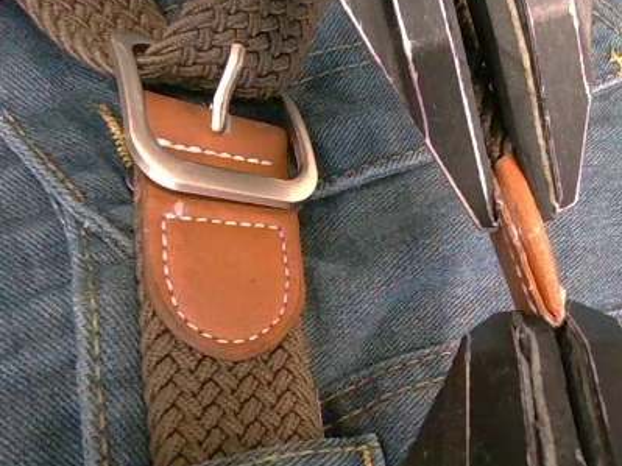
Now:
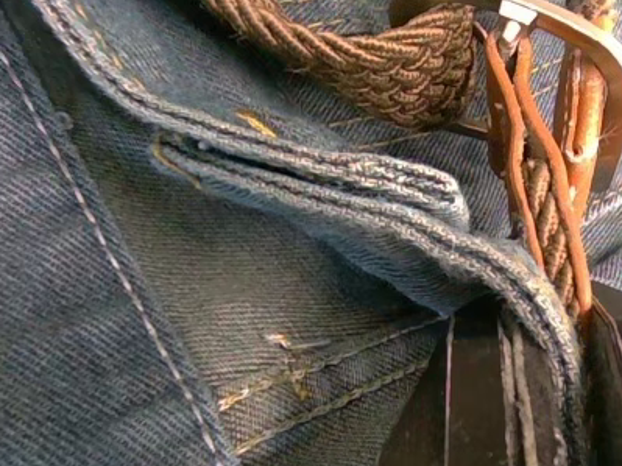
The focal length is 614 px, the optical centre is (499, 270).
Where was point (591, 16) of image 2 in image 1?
moved
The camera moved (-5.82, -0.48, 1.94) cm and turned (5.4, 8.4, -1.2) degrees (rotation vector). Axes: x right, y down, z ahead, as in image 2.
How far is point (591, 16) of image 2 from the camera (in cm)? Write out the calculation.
In image 1: it moved, so can't triangulate
Estimated depth ≈ 9.3 cm
